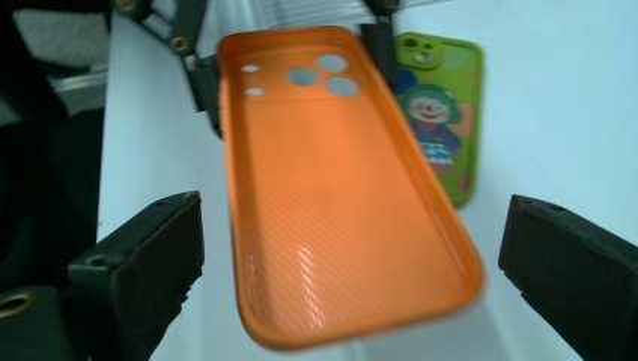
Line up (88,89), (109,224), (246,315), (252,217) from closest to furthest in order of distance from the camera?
(246,315), (252,217), (109,224), (88,89)

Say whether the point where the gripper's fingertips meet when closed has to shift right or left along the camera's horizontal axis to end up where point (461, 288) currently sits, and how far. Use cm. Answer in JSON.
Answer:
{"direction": "right", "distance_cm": 4.1}

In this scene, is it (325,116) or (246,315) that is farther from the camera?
(325,116)

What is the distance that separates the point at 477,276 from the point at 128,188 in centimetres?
21.8

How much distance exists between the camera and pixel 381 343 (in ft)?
0.594

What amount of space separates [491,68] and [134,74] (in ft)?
0.978

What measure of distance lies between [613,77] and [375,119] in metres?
0.251

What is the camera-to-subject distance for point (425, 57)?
26.3 centimetres

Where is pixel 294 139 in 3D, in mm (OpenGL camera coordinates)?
(-11, 19, -148)

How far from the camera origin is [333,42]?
17.9 cm

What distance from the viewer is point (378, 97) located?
16.0cm

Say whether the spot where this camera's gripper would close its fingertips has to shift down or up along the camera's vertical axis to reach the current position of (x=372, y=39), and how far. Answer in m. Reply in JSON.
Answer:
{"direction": "up", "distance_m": 0.075}

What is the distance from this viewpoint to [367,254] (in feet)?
0.402

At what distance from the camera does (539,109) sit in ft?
0.836

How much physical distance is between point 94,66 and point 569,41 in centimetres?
138.0

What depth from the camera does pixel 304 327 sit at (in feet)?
0.347

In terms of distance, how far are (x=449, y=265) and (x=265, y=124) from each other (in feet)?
0.321

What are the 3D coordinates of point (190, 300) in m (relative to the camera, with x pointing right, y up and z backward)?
(-0.075, -0.070, -0.191)

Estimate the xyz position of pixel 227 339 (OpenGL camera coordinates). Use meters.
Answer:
(-0.051, -0.089, -0.182)

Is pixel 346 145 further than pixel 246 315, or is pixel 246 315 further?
pixel 346 145

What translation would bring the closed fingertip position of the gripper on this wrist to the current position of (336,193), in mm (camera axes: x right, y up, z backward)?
(-2, 1, -23)

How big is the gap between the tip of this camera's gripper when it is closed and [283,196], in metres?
0.031

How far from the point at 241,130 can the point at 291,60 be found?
0.052 meters

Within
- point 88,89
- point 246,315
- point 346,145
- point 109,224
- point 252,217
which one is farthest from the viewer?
point 88,89

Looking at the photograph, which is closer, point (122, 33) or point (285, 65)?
point (285, 65)

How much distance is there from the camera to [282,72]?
0.169m

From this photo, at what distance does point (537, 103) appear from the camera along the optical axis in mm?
258
